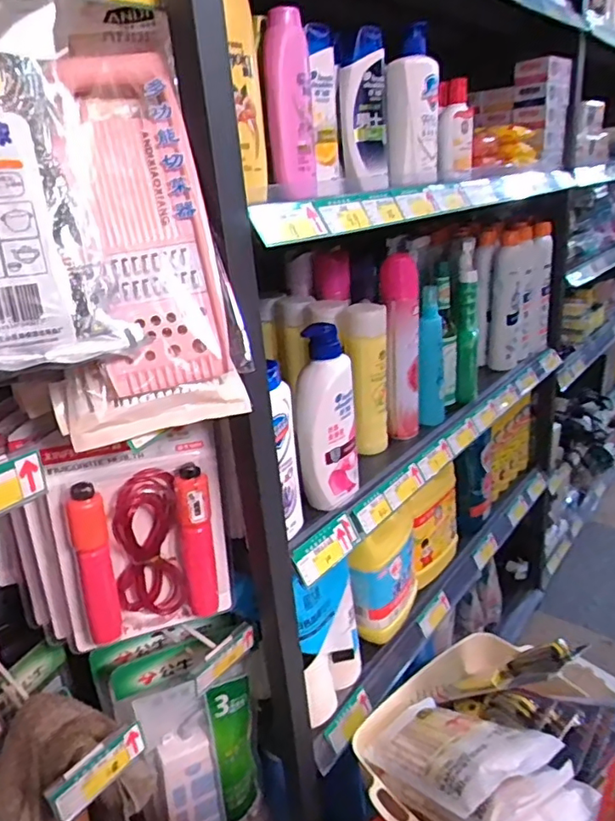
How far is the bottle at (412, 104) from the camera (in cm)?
67.5
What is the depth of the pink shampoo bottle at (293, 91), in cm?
55.1
